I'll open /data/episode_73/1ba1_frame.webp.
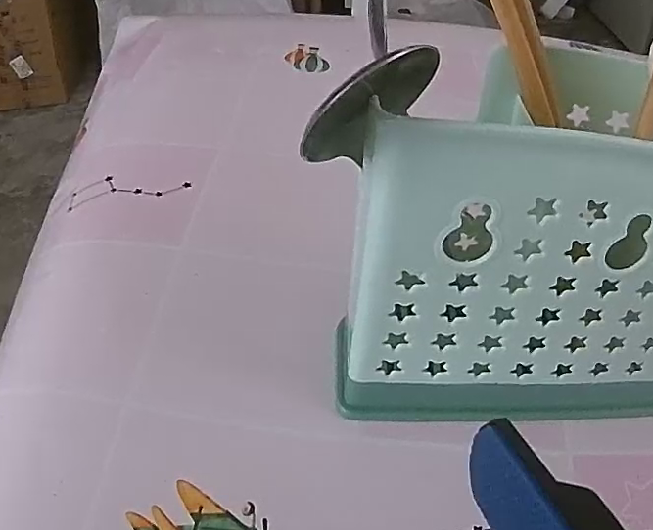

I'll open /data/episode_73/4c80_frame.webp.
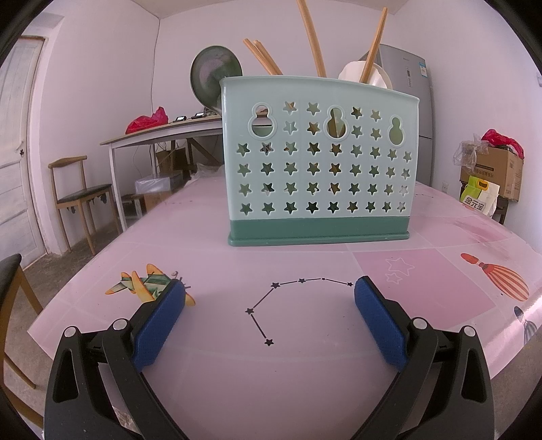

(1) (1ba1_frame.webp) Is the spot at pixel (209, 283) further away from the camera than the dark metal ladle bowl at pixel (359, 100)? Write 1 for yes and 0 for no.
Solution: 1
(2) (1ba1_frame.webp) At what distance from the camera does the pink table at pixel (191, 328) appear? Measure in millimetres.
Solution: The z-distance from the camera to the pink table at pixel (191, 328) is 278 mm.
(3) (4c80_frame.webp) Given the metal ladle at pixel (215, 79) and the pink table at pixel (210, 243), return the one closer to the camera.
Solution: Comparing the metal ladle at pixel (215, 79) and the pink table at pixel (210, 243), the smaller distance from the camera belongs to the metal ladle.
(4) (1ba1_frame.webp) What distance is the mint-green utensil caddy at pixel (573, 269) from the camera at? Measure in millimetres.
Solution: The mint-green utensil caddy at pixel (573, 269) is at a depth of 191 mm.
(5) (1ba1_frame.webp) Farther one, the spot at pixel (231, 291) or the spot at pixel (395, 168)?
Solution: In terms of distance to the camera, between the spot at pixel (231, 291) and the spot at pixel (395, 168) the larger belongs to the spot at pixel (231, 291).
